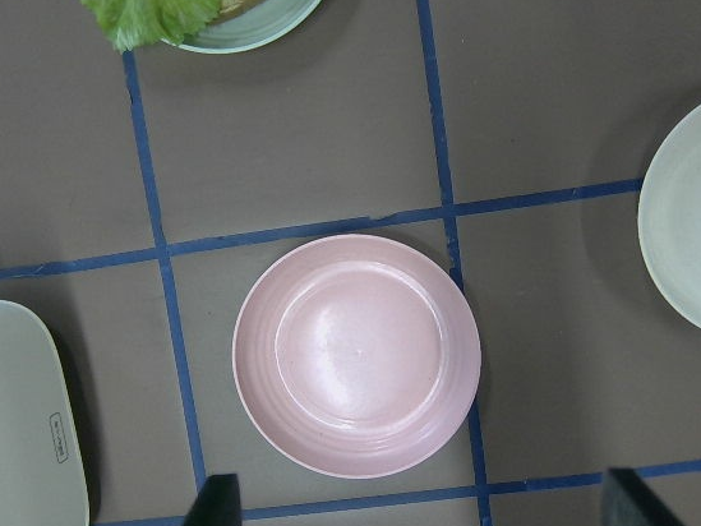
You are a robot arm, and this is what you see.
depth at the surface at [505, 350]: 19 inches.
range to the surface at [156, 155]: 20 inches.
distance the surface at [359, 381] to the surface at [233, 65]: 11 inches.
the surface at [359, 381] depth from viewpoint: 20 inches.
